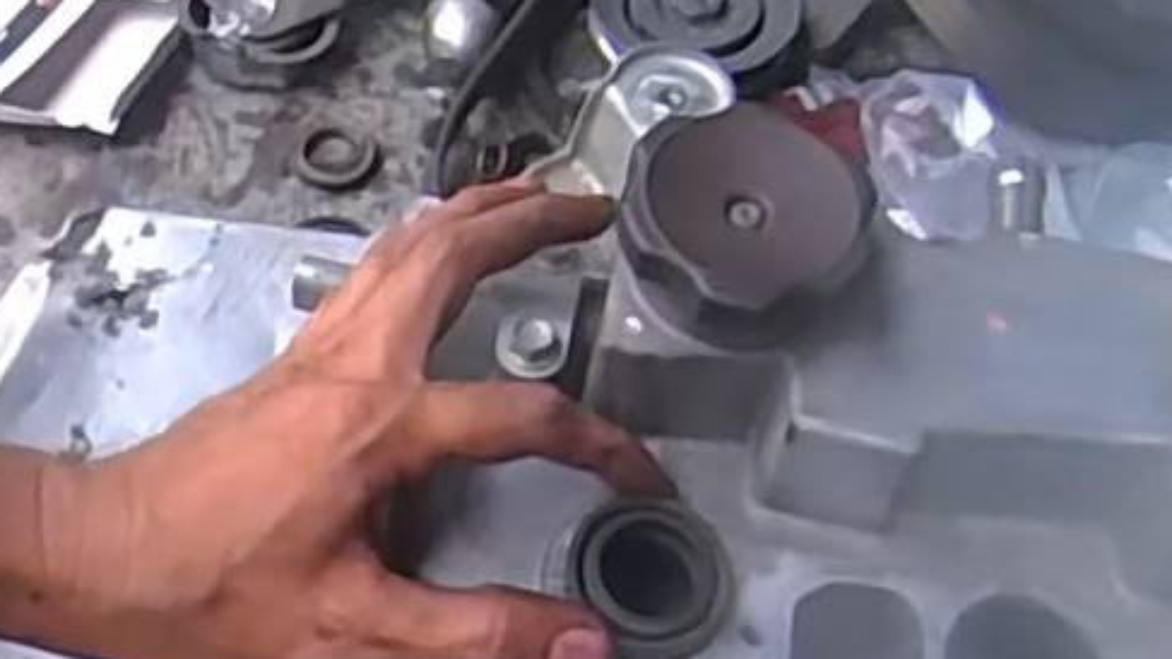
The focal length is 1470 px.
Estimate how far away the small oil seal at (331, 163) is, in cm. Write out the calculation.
Opposite edges: (291, 159), (382, 159)
Physical size ~ 3.8 cm
Size in the image = 382 - 291 = 91 px
Depth = focal length * physical size / size in the image = 1470 * 3.8 / 91 = 61.4 cm
